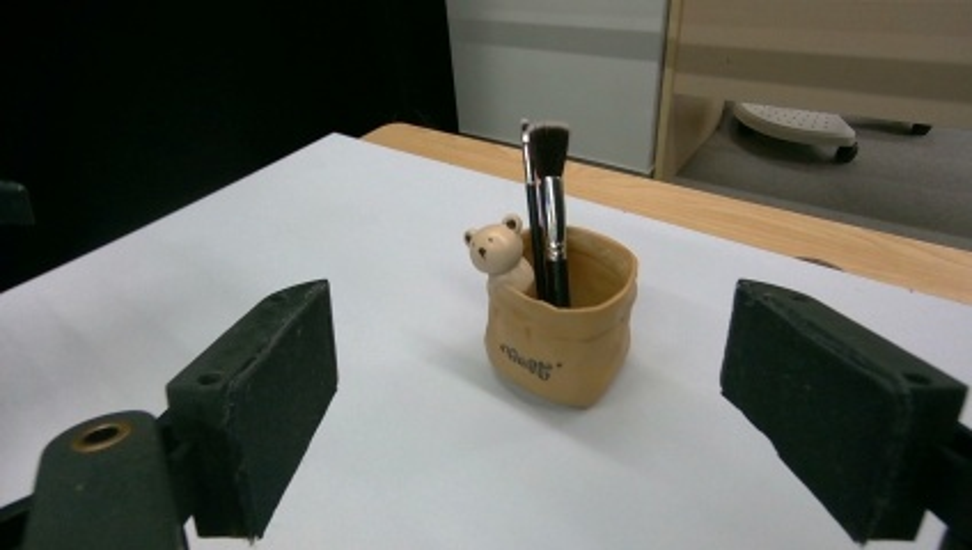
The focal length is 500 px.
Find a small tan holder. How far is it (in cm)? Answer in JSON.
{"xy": [555, 349], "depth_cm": 24.9}
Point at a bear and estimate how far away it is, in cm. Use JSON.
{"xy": [494, 241], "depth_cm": 24.1}
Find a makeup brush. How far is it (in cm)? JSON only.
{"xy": [549, 134], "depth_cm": 27.0}
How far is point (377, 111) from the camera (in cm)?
147.3
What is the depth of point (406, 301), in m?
0.368
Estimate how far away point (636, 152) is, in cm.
153.5
